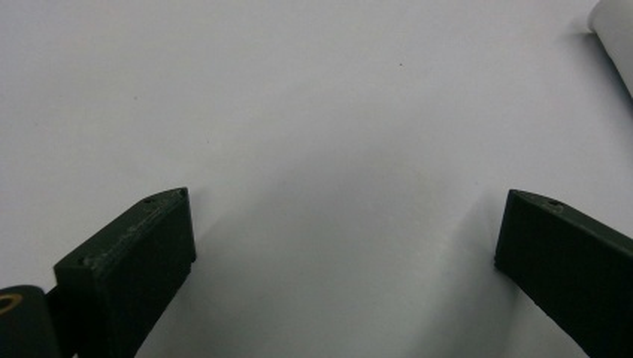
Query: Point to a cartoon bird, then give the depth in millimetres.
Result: not in frame
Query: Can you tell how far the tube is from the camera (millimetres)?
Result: 126
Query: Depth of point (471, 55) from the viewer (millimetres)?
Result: 136
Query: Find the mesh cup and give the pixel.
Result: not visible
